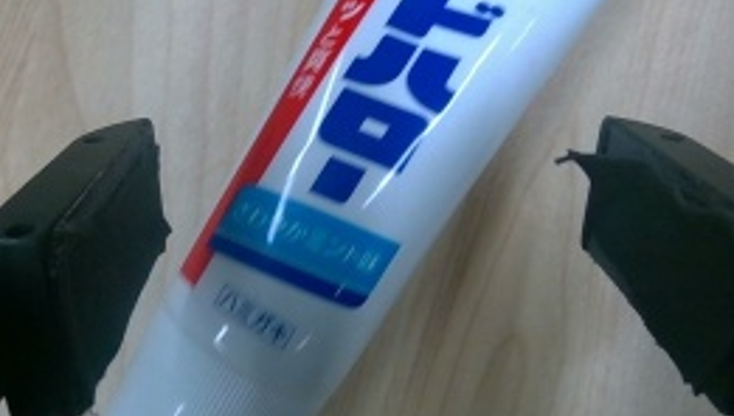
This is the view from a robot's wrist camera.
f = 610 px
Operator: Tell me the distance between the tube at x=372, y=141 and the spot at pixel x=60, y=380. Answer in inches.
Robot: 2.5 in.
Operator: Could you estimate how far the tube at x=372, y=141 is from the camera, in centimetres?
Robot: 11.2 cm.
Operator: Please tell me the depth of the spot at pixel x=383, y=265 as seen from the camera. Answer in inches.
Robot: 4.4 in.
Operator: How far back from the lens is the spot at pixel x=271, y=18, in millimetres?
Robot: 146 mm.
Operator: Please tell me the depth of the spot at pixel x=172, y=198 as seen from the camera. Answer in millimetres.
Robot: 149 mm.
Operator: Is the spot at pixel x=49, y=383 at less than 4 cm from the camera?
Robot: No.
